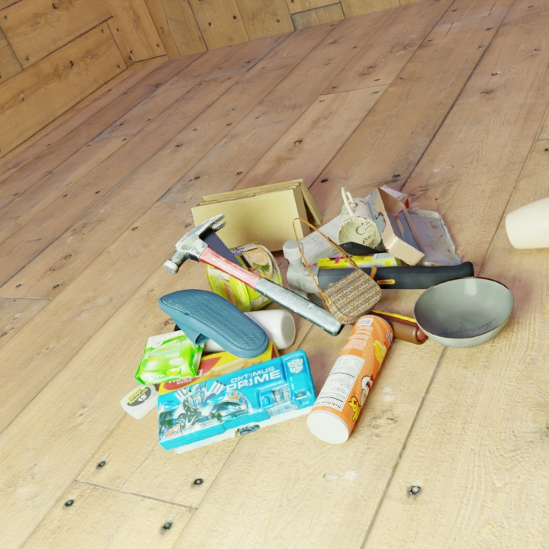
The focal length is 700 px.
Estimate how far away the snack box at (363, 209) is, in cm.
142.3
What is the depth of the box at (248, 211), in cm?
151.7
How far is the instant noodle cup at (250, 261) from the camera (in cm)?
130.7
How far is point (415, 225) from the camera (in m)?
1.25
